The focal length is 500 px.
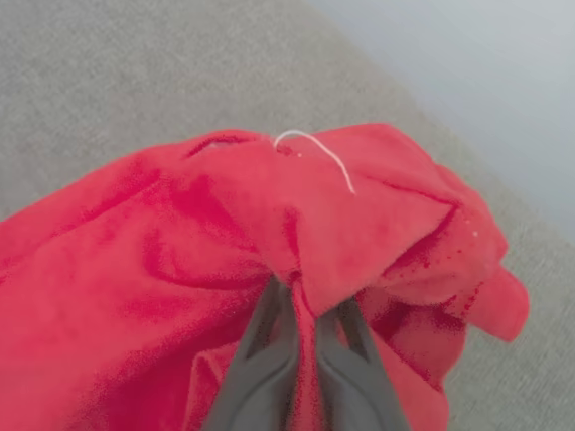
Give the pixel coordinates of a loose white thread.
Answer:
[341, 164]

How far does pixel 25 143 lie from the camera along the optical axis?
229 millimetres

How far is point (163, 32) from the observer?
0.890 feet

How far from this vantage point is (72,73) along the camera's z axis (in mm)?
250

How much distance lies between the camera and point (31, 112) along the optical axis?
23.6cm
